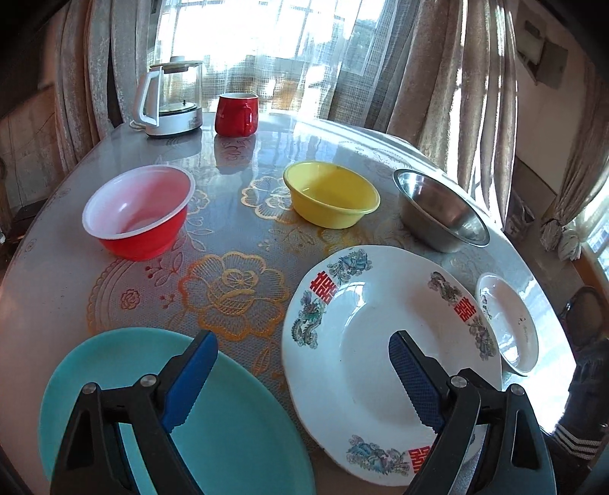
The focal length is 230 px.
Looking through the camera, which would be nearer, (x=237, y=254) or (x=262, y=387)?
(x=262, y=387)

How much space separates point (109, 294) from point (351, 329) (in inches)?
8.37

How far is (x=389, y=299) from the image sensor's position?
0.659 ft

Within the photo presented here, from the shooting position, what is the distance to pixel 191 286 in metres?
0.181

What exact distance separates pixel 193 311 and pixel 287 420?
0.352 ft

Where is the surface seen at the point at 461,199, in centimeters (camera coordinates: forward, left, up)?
(32.0, -27.2, 11.2)

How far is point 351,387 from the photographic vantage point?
0.502ft

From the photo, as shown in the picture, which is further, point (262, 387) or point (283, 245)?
point (283, 245)

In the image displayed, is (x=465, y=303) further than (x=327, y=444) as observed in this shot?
Yes

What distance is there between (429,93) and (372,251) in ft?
3.164

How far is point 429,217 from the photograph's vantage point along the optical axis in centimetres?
24.6

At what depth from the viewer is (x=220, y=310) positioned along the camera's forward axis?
17.3 centimetres

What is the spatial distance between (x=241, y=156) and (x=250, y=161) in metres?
0.024

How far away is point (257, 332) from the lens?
16.9cm

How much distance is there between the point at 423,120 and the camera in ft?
2.537

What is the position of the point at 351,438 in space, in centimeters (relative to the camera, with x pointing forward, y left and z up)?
(10.5, -2.8, -9.9)

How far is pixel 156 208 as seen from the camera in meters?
0.213
